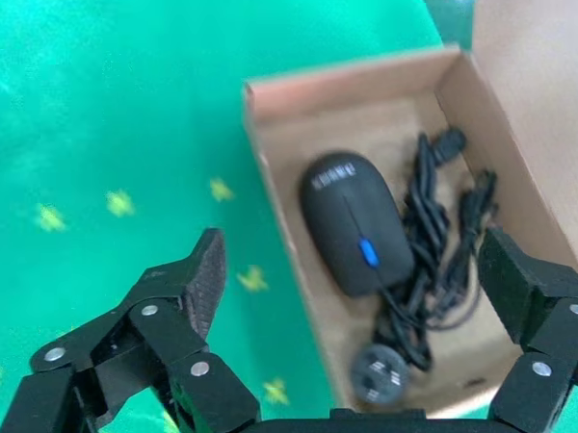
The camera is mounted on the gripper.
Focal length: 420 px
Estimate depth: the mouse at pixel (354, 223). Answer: approx. 29.4 cm
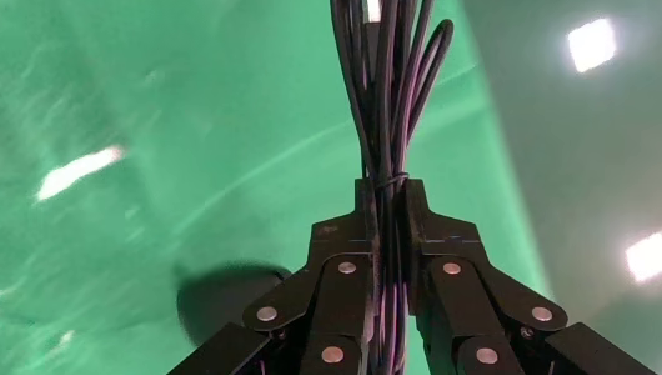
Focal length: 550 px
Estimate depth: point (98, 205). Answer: approx. 29.5 cm
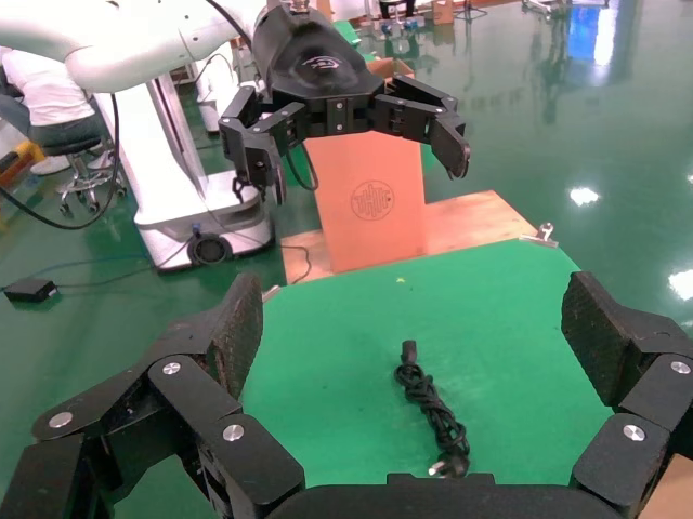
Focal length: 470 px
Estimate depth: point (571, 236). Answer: approx. 90.9 cm
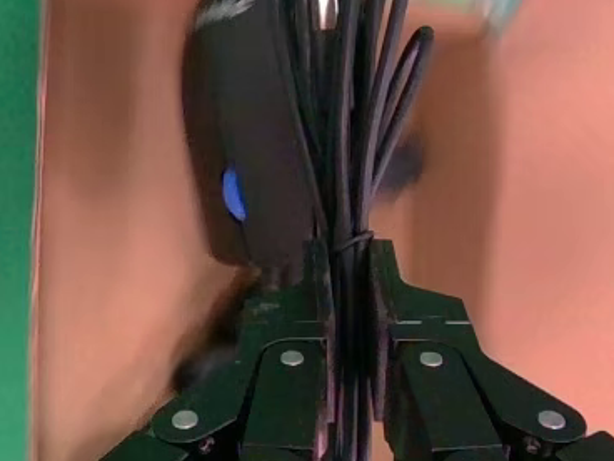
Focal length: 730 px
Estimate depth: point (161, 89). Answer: approx. 29.3 cm
